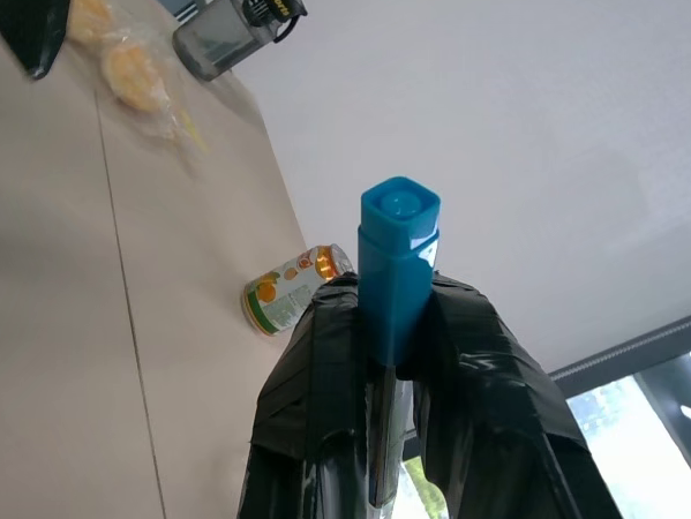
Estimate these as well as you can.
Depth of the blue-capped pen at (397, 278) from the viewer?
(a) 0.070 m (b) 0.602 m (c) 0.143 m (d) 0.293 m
(a) 0.070 m
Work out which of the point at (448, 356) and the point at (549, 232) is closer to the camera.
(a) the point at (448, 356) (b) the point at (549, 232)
(a) the point at (448, 356)
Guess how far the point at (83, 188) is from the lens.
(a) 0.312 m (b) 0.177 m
(a) 0.312 m
